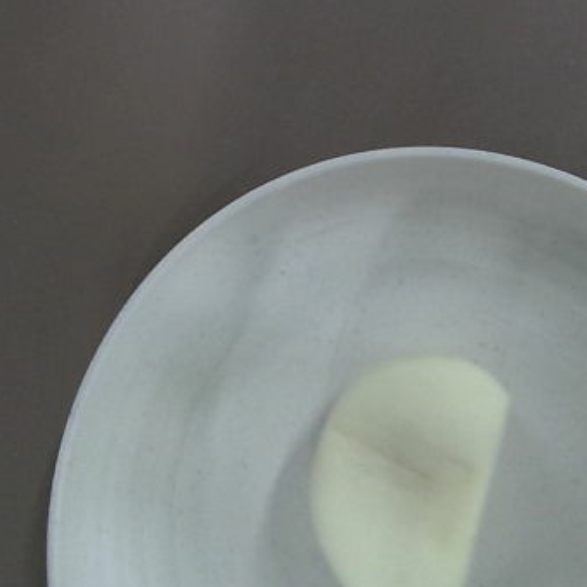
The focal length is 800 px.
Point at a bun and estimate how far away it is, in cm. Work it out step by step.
Pixel: (411, 473)
Opposite edges: (314, 453), (485, 496)
Span in the image = √((485 - 314)² + (496 - 453)²) = 176 px
Real span ≈ 4.9 cm
Distance from the camera = focal length × real span / span in the image = 800 × 4.9 / 176 = 22.3 cm
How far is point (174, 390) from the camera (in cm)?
23.4
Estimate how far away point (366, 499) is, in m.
0.224
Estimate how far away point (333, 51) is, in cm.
26.5
